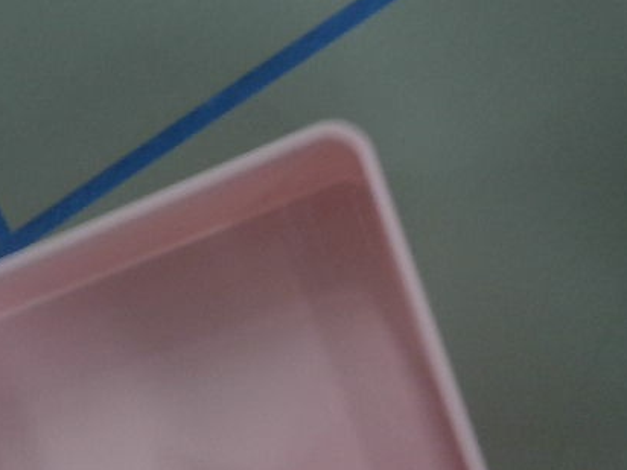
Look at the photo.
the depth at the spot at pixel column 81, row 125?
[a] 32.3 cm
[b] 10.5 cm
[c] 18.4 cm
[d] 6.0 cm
[a] 32.3 cm
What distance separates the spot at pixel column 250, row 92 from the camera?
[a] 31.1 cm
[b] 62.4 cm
[a] 31.1 cm
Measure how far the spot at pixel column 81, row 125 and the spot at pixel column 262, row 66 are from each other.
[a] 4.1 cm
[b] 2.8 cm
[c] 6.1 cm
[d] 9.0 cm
[d] 9.0 cm
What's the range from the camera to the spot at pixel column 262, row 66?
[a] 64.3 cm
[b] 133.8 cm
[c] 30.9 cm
[c] 30.9 cm
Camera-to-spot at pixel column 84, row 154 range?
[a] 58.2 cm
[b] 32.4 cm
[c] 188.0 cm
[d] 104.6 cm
[b] 32.4 cm
